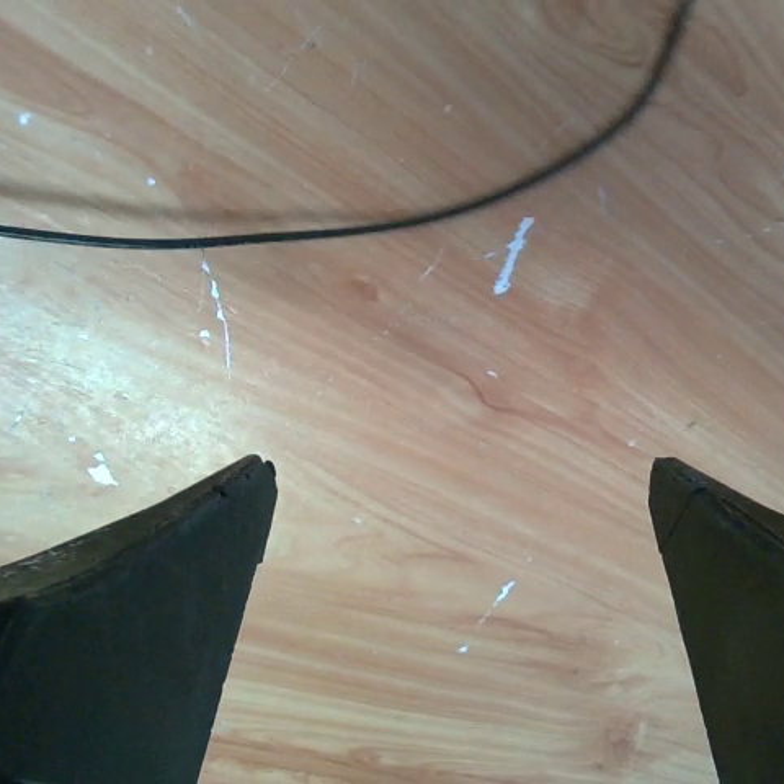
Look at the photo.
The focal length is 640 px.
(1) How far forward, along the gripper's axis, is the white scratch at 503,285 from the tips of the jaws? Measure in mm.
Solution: 76 mm
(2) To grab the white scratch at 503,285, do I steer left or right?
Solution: right
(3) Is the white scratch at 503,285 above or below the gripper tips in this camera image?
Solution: above
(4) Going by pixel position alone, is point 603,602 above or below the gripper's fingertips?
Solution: below
